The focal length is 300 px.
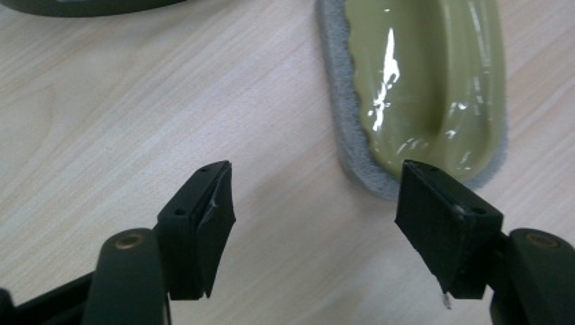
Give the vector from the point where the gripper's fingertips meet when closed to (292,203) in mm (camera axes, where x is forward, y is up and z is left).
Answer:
(43, -14, 7)

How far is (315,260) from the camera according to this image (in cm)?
15.8

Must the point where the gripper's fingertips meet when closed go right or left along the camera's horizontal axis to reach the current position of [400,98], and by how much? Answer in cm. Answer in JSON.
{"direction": "right", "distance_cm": 4.1}

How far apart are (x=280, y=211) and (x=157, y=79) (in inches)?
3.72

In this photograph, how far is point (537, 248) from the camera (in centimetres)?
6.2

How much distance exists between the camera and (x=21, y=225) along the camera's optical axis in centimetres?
14.9

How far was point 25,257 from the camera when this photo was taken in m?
0.149

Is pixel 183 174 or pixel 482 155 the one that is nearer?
pixel 482 155

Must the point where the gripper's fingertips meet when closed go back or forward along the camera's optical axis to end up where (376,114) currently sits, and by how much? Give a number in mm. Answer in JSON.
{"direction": "forward", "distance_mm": 19}

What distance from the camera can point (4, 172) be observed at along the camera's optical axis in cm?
14.8

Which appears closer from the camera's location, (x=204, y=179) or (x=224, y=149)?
(x=204, y=179)

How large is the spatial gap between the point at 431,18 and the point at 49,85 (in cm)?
18.7

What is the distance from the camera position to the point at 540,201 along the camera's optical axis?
165 millimetres

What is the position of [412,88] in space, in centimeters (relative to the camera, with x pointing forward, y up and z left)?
(13.1, 3.3, -5.6)

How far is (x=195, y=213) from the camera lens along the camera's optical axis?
7.2 cm

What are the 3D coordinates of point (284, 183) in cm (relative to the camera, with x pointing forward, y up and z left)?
(15.7, -1.1, 0.2)

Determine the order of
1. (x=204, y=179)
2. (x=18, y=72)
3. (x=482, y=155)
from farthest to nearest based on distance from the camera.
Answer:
(x=18, y=72) → (x=482, y=155) → (x=204, y=179)

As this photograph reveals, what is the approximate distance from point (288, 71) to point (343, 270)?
11.1cm

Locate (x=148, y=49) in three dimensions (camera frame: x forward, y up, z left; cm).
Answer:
(15.3, 5.9, 7.3)

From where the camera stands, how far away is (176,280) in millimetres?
70

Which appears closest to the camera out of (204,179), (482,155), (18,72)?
(204,179)

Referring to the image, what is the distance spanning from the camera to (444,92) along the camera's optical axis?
12.5cm

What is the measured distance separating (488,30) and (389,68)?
43 mm

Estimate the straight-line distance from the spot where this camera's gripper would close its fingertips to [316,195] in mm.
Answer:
46

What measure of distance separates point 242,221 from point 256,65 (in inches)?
3.26

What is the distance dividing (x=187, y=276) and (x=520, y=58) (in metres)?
0.200

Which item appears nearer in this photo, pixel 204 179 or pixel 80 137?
pixel 204 179
